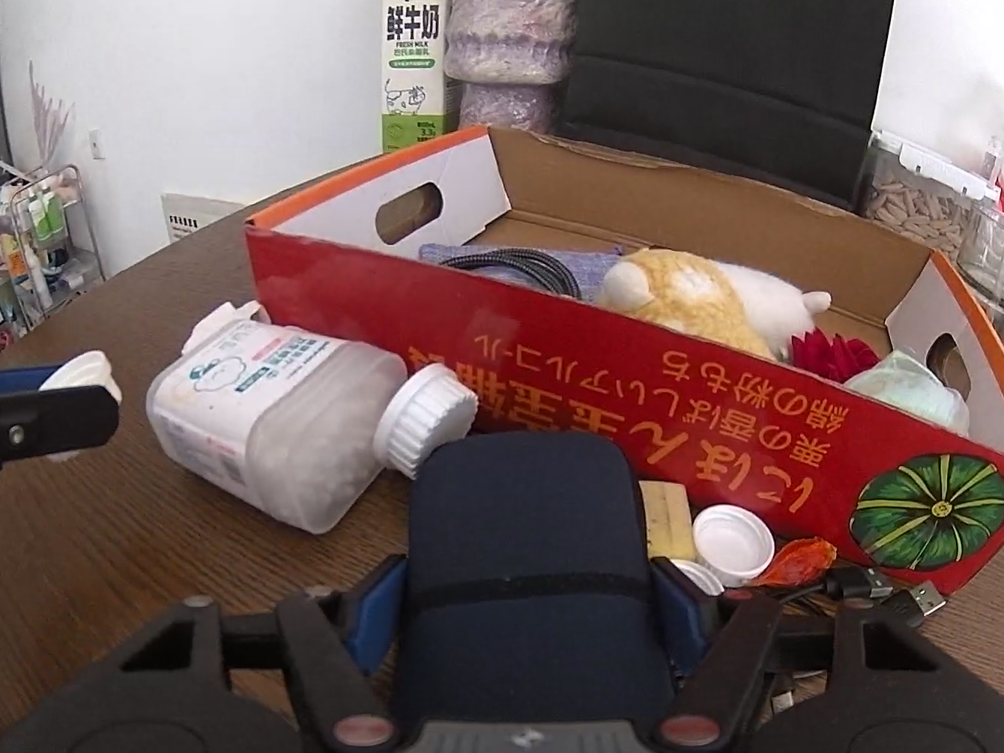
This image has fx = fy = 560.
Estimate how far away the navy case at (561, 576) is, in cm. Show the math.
Actual size ≈ 6.5 cm
Endpoints: (405, 585), (650, 571)
Size in the image = √((650 − 405)² + (585 − 571)²) = 245 px
Depth = focal length × actual size ÷ size in the image = 560 × 6.5 ÷ 245 = 14.9 cm
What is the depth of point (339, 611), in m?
0.100
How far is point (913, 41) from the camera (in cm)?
32.4
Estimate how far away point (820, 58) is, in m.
0.307
